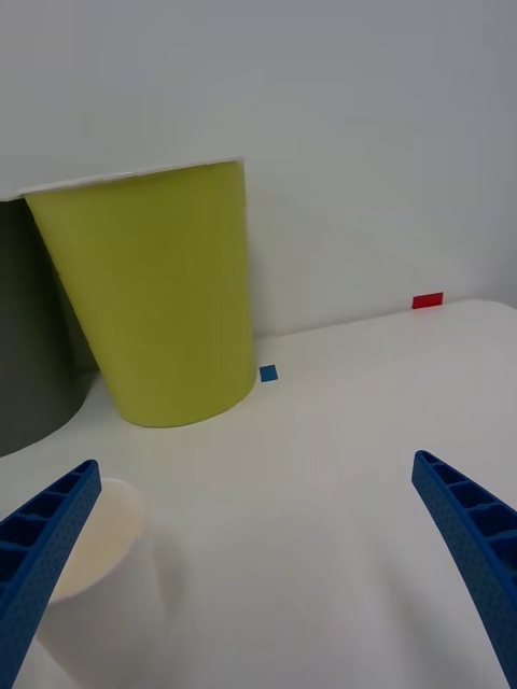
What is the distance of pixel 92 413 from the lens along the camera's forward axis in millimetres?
459

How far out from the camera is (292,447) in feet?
1.163

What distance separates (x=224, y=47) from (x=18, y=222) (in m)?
0.280

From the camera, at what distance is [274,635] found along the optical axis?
0.216 metres

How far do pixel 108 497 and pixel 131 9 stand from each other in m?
0.466

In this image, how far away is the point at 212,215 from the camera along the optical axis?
0.342m

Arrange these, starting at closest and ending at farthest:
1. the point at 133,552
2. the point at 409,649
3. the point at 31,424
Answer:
1. the point at 133,552
2. the point at 409,649
3. the point at 31,424

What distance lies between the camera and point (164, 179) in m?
0.305

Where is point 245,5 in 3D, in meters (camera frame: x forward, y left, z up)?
(0.429, 0.012, 0.349)

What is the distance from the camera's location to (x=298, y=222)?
52.3 centimetres

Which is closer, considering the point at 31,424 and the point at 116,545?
the point at 116,545

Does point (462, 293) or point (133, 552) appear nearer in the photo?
point (133, 552)

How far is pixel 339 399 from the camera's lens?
1.343 feet

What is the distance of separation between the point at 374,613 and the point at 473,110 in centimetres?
53.9

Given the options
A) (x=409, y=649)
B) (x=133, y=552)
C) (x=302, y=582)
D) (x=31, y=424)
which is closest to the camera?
(x=133, y=552)

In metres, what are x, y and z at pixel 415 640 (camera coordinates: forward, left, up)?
(0.204, -0.077, -0.144)

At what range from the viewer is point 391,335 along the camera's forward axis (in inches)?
20.69

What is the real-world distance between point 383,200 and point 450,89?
5.47 inches

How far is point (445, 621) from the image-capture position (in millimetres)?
209

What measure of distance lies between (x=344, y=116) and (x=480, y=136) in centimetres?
17.5

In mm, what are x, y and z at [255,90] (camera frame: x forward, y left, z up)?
(460, 1, 280)

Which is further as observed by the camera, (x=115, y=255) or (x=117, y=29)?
(x=117, y=29)

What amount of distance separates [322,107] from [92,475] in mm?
478
